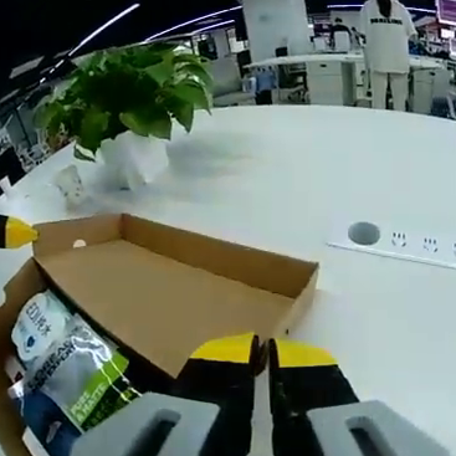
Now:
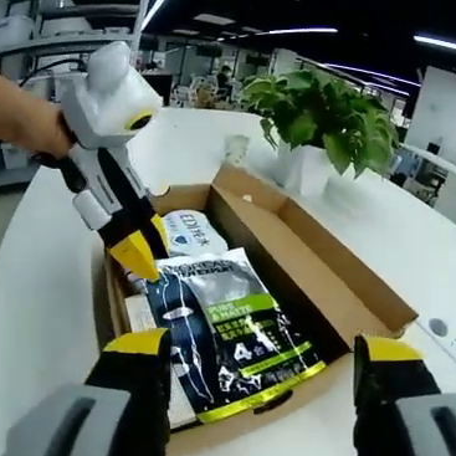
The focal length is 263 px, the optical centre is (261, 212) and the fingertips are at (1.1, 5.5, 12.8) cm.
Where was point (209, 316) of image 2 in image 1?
[75, 420]
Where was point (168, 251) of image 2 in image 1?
[25, 363]
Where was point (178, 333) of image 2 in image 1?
[62, 452]
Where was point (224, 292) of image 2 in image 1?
[76, 381]
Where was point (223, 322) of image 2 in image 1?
[88, 419]
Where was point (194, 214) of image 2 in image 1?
[36, 299]
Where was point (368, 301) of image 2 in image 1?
[251, 278]
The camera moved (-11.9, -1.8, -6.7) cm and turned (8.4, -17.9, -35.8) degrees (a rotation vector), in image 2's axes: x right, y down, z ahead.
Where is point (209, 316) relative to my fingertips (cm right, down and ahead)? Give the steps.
Same point in image 1: (75, 420)
Lens distortion: too large to triangulate
Estimated depth ≈ 20.1 cm
Right of the camera ≈ -4.3 cm
Down from the camera ≈ 8.6 cm
From the fingertips = (right, down, depth) - fingertips = (-4.3, 8.6, 20.1) - (1.1, 5.5, 12.8) = (-5.4, 3.1, 7.3) cm
Between the fingers? no
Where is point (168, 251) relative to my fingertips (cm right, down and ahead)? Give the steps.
Same point in image 1: (25, 363)
Lens distortion: too large to triangulate
Estimated depth ≈ 25.5 cm
Right of the camera ≈ -9.6 cm
Down from the camera ≈ 4.0 cm
From the fingertips = (right, down, depth) - fingertips = (-9.6, 4.0, 25.5) - (1.1, 5.5, 12.8) = (-10.7, -1.5, 12.7) cm
Between the fingers? no
